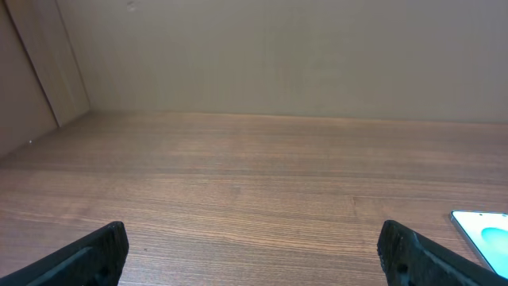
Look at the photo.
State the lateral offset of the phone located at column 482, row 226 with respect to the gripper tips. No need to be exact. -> Roughly 28 cm to the right for the phone located at column 482, row 226.
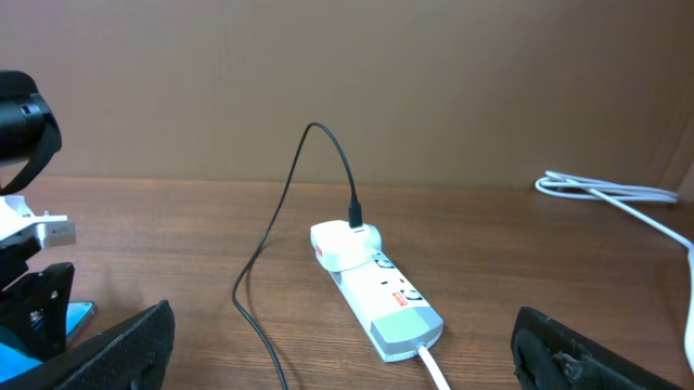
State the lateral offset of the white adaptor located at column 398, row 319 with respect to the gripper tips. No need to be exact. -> Roughly 5 cm to the right for the white adaptor located at column 398, row 319.
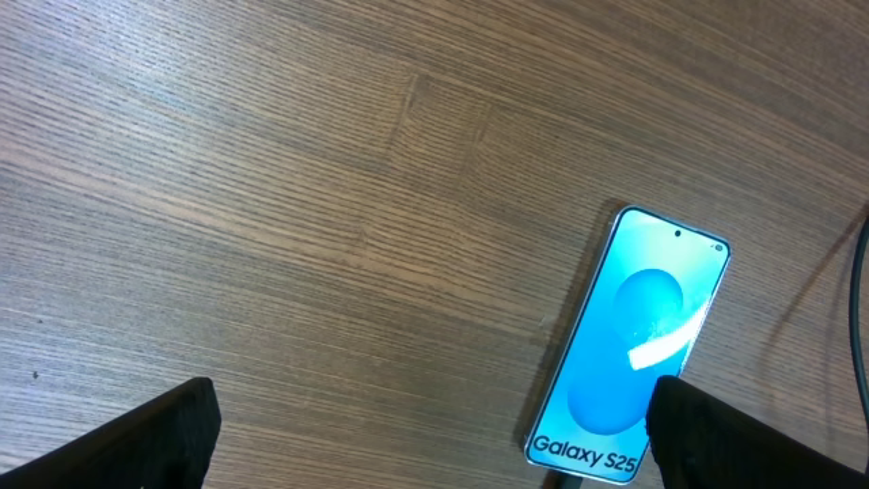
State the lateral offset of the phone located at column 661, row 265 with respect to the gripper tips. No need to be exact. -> Roughly 12 cm to the right for the phone located at column 661, row 265.
